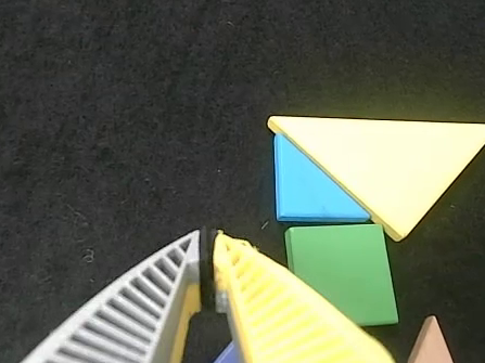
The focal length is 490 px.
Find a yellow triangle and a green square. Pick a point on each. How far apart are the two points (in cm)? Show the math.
Yellow triangle: at (394, 166), depth ≈ 19.2 cm
Green square: at (342, 259), depth ≈ 17.5 cm
Offset across the image ≈ 4.1 cm
Depth offset = 19.2 - 17.5 = 1.7 cm
Total distance = √(offset across the image² + depth offset²) = √(4.1² + 1.7²) = 4.4 cm
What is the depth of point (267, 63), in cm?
21.5
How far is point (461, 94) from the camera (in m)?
0.219
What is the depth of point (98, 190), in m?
0.185
